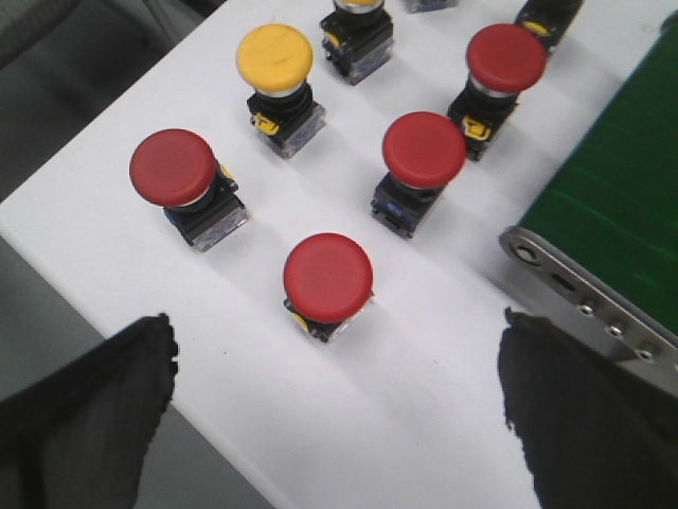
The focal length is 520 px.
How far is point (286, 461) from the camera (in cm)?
26.4
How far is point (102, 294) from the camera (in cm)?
29.3
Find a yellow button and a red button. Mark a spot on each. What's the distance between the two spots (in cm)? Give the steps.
Yellow button: at (273, 53), depth: about 25.5 cm
Red button: at (328, 269), depth: about 22.0 cm
Difference in the image plane: about 10.7 cm
Depth difference = 25.5 - 22.0 = 3.5 cm
Distance = sqrt(difference in the image plane^2 + depth difference^2) = sqrt(10.7^2 + 3.5^2) = 11.3 cm
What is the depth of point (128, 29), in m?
1.250
